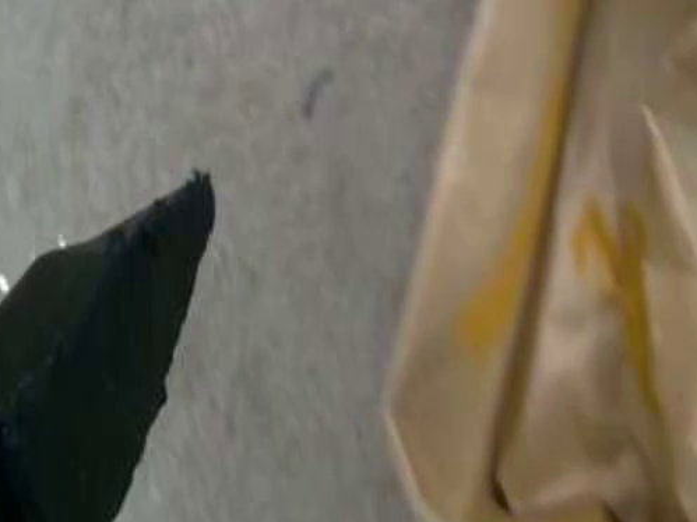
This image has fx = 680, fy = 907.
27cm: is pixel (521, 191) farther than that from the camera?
no
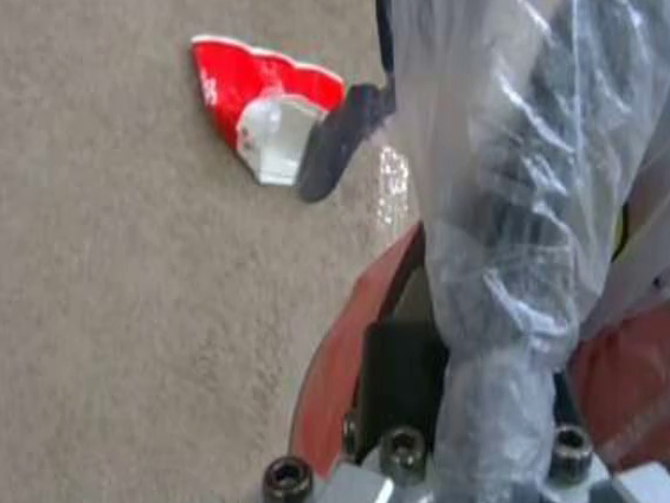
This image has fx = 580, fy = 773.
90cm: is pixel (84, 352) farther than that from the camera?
no
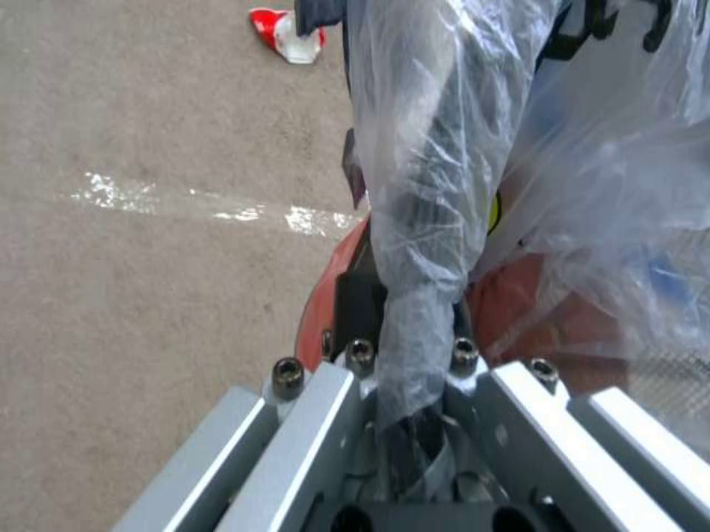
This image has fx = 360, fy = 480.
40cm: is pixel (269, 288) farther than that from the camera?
yes
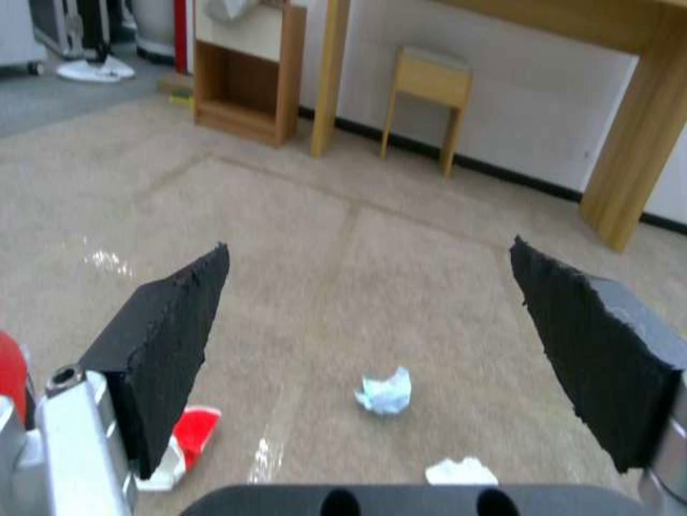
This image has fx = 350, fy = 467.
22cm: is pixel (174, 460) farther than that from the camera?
yes
